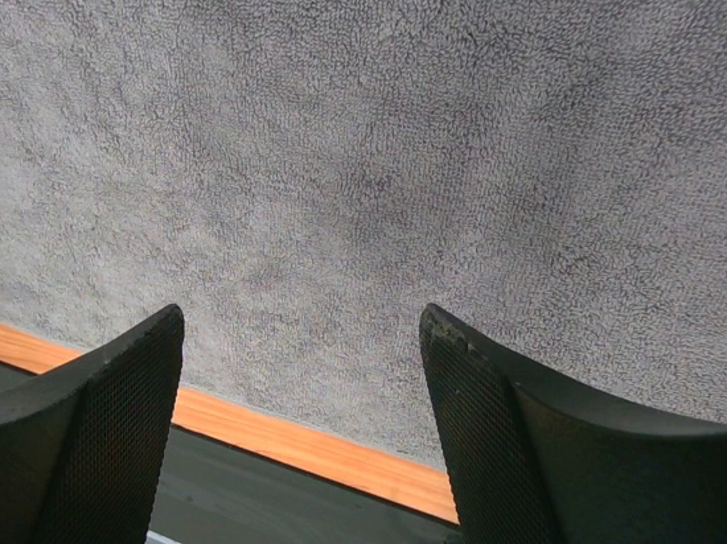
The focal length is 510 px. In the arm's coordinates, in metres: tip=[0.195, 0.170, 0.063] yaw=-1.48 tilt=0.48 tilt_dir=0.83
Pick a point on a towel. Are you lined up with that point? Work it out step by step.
Towel: pixel (325, 131)
Where the gripper would land: (346, 242)
Offset right in the picture ~ -0.008 m
Offset up in the picture ~ 0.041 m
Picture right, in the arm's axes = (cos(yaw), sin(yaw)) = (cos(-1.48), sin(-1.48)) = (0.091, -0.996)
Picture up, in the arm's axes = (-sin(yaw), cos(yaw)) = (0.996, 0.091)
Move = offset right * picture right + offset up * picture up = -0.008 * (0.091, -0.996) + 0.041 * (0.996, 0.091) = (0.040, 0.012) m
New position = tip + move = (0.195, 0.170) + (0.040, 0.012) = (0.235, 0.182) m
Length of the move = sqrt(0.040**2 + 0.012**2) = 0.042 m
Lined up (within 0.02 m)? 0.042 >= 0.02, so no
